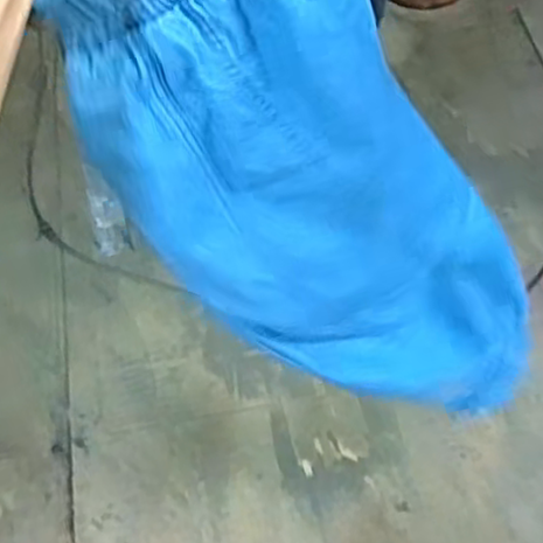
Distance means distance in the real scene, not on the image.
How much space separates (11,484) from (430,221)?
1.310 meters

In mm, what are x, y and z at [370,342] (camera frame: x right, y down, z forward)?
(74, 52, 630)

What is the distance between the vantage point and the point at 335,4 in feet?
1.220

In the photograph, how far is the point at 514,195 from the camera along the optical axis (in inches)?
74.96

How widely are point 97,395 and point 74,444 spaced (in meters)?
0.107

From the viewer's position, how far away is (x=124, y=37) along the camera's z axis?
396 millimetres

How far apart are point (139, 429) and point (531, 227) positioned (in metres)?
0.946

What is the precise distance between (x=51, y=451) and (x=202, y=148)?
131.9 centimetres

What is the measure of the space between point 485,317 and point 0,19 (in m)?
0.477

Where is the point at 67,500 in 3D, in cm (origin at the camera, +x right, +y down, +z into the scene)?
(-38.0, 42.0, 159.1)

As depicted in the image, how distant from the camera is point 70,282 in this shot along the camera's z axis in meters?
1.791

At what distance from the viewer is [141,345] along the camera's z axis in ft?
5.751

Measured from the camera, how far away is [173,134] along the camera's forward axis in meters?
0.430

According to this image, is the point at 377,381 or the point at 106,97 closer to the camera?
the point at 106,97

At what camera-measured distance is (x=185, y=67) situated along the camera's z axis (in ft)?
1.320

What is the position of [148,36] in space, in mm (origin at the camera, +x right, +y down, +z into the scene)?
(-60, -115, 394)

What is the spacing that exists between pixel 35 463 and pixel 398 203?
51.87 inches

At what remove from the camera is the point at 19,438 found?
1.648 metres

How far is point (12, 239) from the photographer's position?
175.2cm
